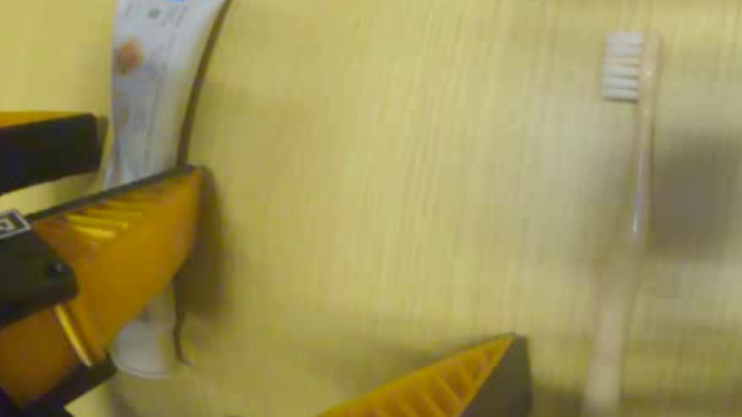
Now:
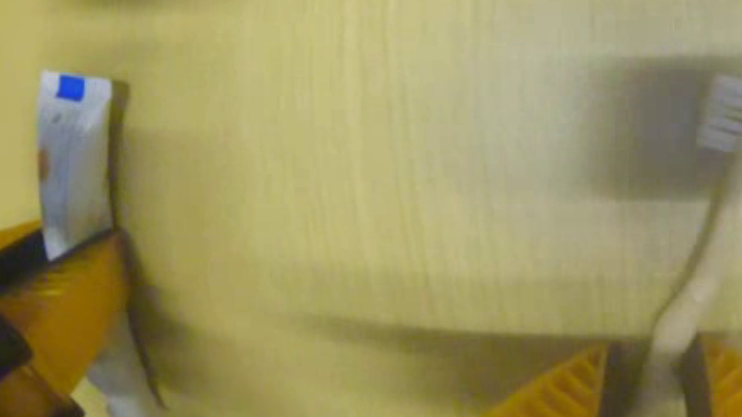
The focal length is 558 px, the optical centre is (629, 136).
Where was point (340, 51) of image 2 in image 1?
[489, 4]
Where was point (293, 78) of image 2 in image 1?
[434, 19]
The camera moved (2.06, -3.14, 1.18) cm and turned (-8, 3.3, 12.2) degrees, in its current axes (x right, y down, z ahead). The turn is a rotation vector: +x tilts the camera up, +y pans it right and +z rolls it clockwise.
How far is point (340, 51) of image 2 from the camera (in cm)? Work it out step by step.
In image 1: (489, 4)
Lens distortion: too large to triangulate
Depth: about 15.1 cm
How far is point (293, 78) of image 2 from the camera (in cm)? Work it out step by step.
In image 1: (434, 19)
Lens distortion: too large to triangulate
Depth: about 15.1 cm
